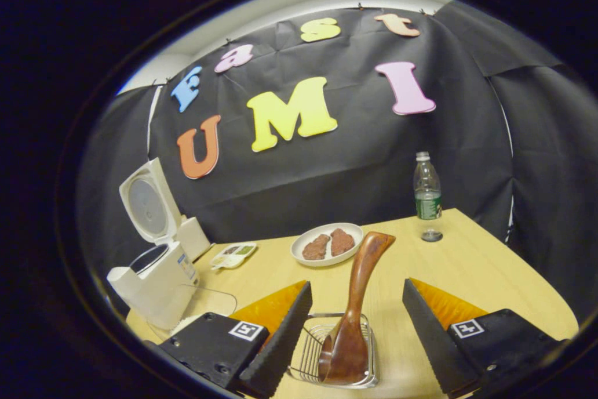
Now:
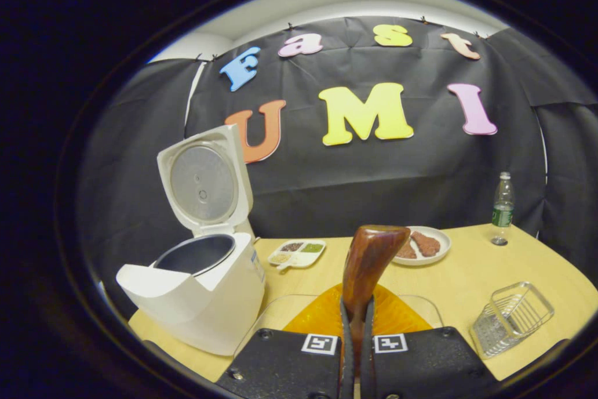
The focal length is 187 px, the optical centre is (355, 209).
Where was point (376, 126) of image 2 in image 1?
[299, 124]
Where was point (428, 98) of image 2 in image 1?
[354, 85]
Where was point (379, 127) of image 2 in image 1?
[302, 125]
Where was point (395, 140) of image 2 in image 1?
[319, 135]
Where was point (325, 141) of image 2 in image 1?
[254, 148]
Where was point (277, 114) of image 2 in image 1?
[214, 129]
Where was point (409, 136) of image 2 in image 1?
[333, 129]
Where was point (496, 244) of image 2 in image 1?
[426, 239]
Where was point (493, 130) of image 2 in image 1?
[430, 107]
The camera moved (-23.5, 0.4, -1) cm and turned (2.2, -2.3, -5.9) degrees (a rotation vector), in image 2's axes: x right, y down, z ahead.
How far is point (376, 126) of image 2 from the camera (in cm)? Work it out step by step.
Match in image 1: (299, 124)
Lens distortion: too large to triangulate
Estimated depth ≈ 66.5 cm
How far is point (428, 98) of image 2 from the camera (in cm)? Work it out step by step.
Match in image 1: (354, 85)
Lens distortion: too large to triangulate
Estimated depth ≈ 60.7 cm
